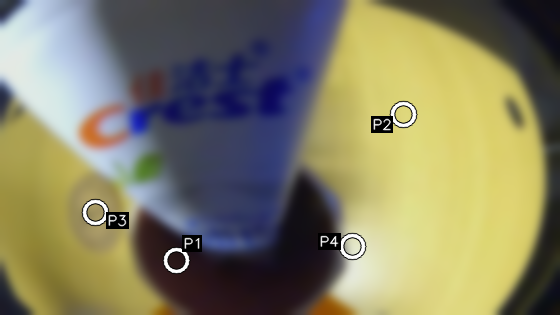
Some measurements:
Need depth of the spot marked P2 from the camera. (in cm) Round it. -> About 18 centimeters.
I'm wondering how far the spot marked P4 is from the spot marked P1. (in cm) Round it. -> About 14 centimeters.
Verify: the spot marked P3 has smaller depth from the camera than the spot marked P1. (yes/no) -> No.
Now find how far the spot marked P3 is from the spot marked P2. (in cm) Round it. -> About 33 centimeters.
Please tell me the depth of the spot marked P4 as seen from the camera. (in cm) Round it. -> About 17 centimeters.
